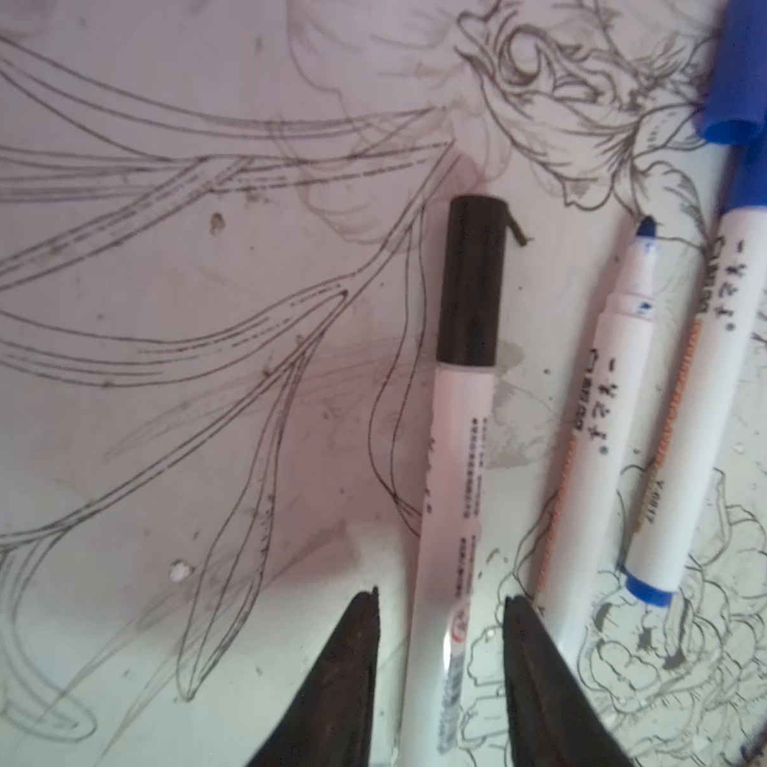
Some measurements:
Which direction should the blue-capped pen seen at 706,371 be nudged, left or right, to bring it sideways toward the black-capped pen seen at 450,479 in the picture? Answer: Left.
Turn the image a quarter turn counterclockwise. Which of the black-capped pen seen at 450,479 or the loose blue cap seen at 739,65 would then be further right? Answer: The black-capped pen.
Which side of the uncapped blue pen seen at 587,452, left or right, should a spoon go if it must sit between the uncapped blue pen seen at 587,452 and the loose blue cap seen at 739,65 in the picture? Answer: Right.
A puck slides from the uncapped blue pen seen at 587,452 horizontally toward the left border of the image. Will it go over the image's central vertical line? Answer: Yes.
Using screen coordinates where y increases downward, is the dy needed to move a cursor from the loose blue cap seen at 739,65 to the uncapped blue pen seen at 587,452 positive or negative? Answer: Positive.
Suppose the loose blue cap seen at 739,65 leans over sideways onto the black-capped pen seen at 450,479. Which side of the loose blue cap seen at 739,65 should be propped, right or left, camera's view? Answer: Left.
